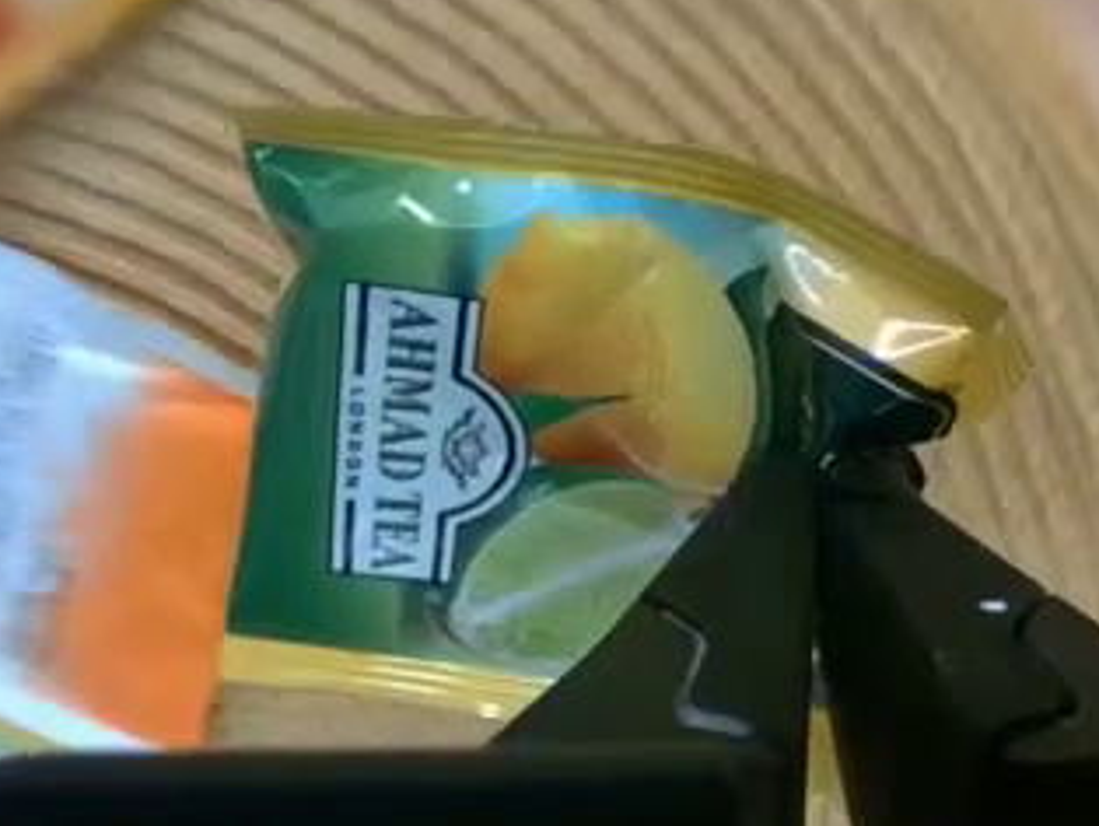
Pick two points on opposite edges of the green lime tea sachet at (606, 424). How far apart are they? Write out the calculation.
Physical size ≈ 6.6 cm
Endpoints: (261, 404), (911, 443)
Size in pixels = √((911 - 261)² + (443 - 404)²) = 651 px
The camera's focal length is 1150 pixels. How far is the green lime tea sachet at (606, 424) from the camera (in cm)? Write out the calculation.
Depth = focal length × physical size / size in pixels = 1150 × 6.6 / 651 = 11.7 cm
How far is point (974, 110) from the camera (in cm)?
13.1
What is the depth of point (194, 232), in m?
0.14
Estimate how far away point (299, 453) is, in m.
0.12
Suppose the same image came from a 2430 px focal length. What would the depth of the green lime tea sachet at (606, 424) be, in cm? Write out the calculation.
Depth = focal length × physical size / size in pixels = 2430 × 6.6 / 651 = 24.6 cm
